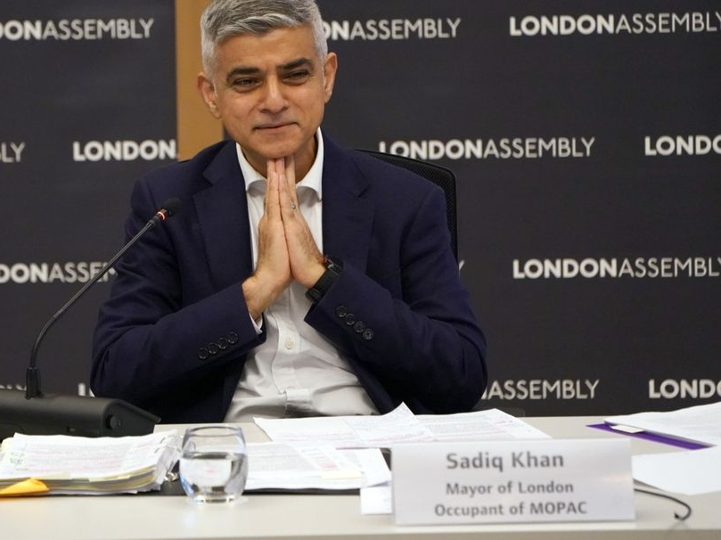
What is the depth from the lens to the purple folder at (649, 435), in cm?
480.5
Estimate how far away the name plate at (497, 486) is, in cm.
437.5
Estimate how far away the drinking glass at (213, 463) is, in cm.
446.5
